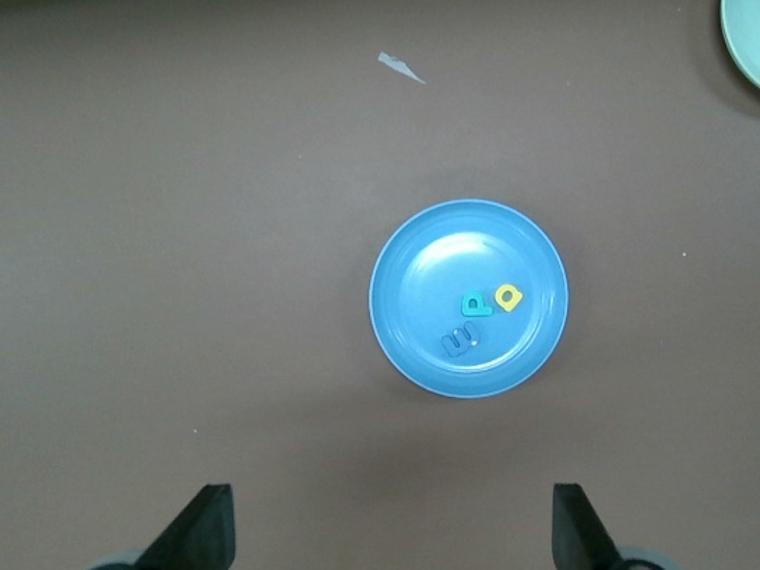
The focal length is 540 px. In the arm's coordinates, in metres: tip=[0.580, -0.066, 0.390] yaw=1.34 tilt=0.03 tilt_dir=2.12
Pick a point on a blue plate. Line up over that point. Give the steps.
Blue plate: pixel (444, 330)
Spot straight below the gripper: (412, 326)
Error right in the picture: about 0.033 m
Error up in the picture: about -0.005 m
Picture right, in the arm's axes = (cos(yaw), sin(yaw)) = (cos(1.34), sin(1.34)) = (0.229, 0.973)
Picture up, in the arm's axes = (-sin(yaw), cos(yaw)) = (-0.973, 0.229)
Move = error right * picture right + error up * picture up = 0.033 * (0.229, 0.973) + (-0.005) * (-0.973, 0.229) = (0.012, 0.031) m
New position = tip + move = (0.580, -0.066) + (0.012, 0.031) = (0.592, -0.035) m
Distance to move = sqrt(0.012^2 + 0.031^2) = 0.033 m
Lined up before moving (within 0.02 m)? 0.033 >= 0.02, so no
